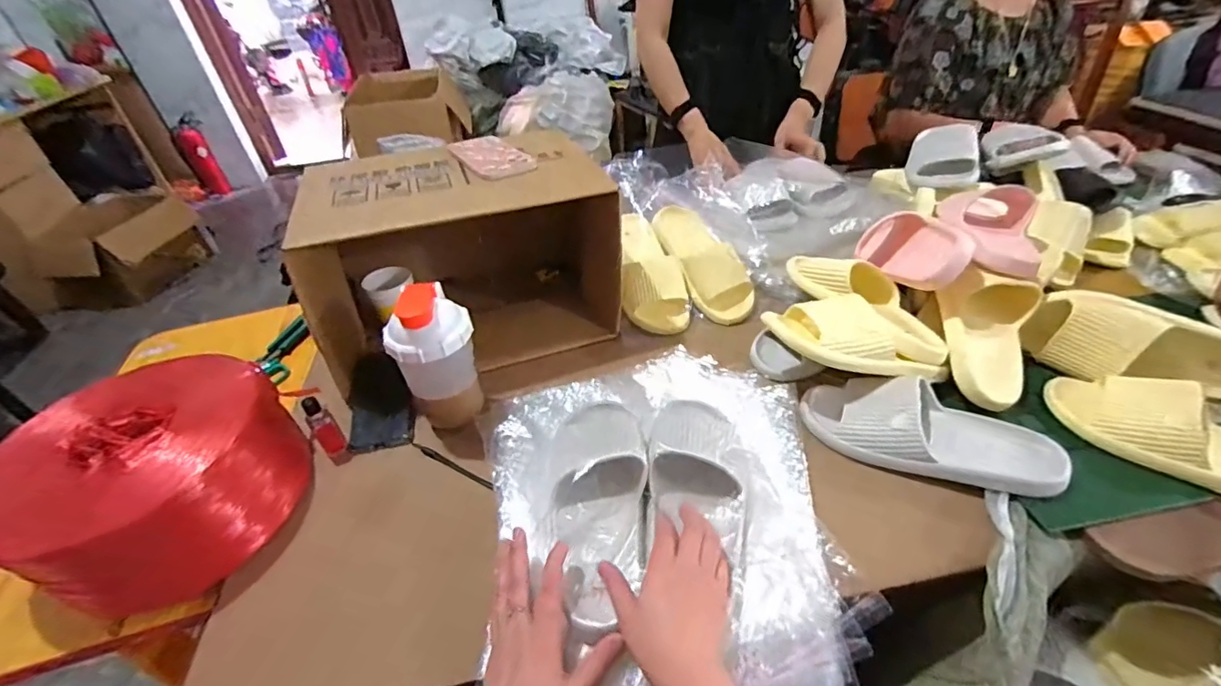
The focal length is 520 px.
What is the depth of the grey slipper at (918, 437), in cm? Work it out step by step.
Edges: (801, 401), (1071, 461)
True size parallel to the image plane ≈ 32.4 cm
Apparent size = √((1071 − 801)² + (461 − 401)²) = 277 px
Depth = focal length × true size ÷ apparent size = 520 × 32.4 ÷ 277 = 60.8 cm
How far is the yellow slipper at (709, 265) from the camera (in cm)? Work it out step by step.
Edges: (675, 205), (740, 323)
True size parallel to the image plane ≈ 23.1 cm
Apparent size = √((740 − 675)² + (323 − 205)²) = 135 px
Depth = focal length × true size ÷ apparent size = 520 × 23.1 ÷ 135 = 89.0 cm
